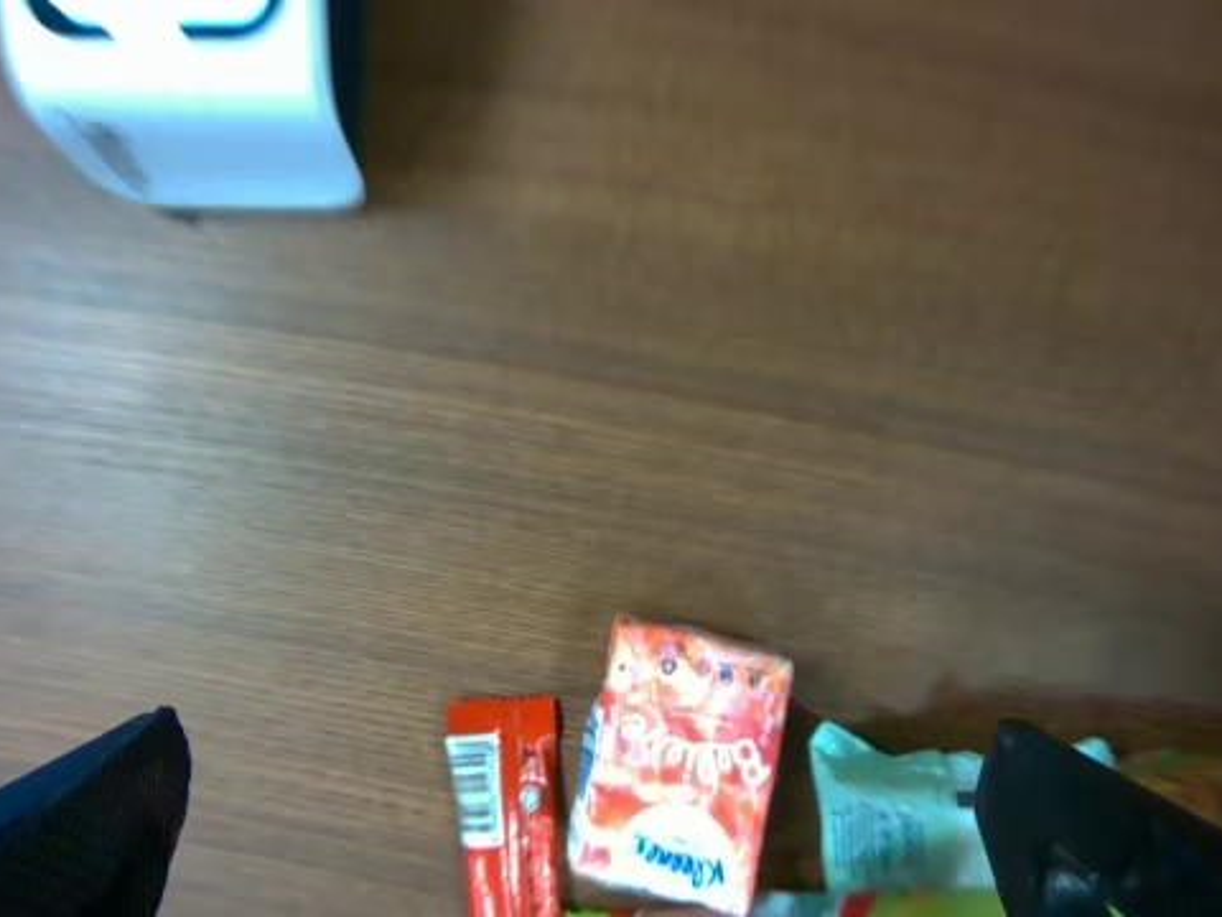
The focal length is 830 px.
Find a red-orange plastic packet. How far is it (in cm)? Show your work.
Pixel: (502, 727)
Edges: (460, 808), (557, 806)
Apparent size = sqrt((557 - 460)^2 + (808 - 806)^2) = 97 px
Physical size: about 3.0 cm
Distance from the camera = focal length * physical size / apparent size = 830 * 3.0 / 97 = 25.7 cm
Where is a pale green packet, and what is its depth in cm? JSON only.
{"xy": [892, 798], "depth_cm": 23.5}
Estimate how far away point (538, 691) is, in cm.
26.6
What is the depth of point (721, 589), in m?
0.267
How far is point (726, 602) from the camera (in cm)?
26.7
